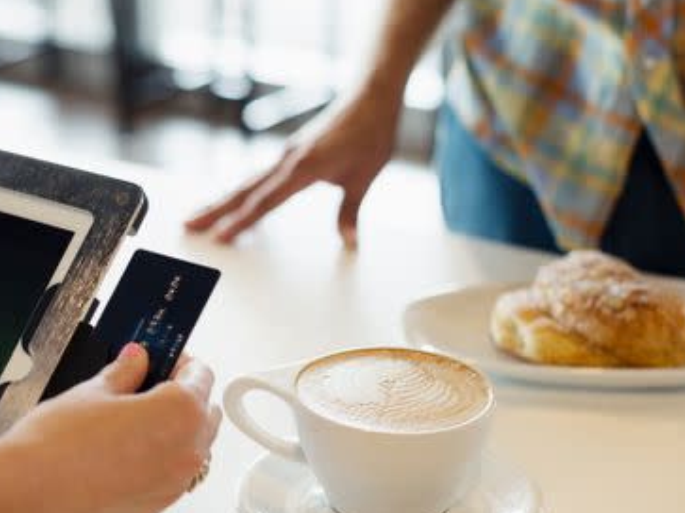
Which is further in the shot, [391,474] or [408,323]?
[408,323]

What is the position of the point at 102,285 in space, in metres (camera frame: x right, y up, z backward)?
(-0.14, -0.02, -0.78)

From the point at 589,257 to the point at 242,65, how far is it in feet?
10.5

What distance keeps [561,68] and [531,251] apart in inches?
8.0

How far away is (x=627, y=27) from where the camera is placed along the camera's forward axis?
1297 millimetres

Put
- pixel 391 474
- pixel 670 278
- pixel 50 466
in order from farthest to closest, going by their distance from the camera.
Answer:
pixel 670 278, pixel 391 474, pixel 50 466

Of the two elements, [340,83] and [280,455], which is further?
[340,83]

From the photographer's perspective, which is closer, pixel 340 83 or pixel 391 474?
pixel 391 474

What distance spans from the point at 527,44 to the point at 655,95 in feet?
0.54

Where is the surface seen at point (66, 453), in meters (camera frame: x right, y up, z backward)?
(-0.13, -0.09, -0.65)

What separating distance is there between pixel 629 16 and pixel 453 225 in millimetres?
375

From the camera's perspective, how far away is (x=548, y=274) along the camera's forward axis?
3.54ft

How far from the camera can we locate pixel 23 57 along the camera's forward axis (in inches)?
177

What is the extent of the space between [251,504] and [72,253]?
0.19 meters

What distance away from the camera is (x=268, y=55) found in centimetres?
433

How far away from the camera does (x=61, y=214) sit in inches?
31.3

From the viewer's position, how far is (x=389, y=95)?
145cm

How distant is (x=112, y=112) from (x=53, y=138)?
310mm

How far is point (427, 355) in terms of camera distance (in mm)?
854

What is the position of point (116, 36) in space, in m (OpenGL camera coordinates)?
(-0.68, 0.66, -4.11)

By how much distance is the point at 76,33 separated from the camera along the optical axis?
455cm

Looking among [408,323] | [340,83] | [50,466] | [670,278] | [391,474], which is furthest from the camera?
[340,83]

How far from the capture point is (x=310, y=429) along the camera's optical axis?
2.59 ft
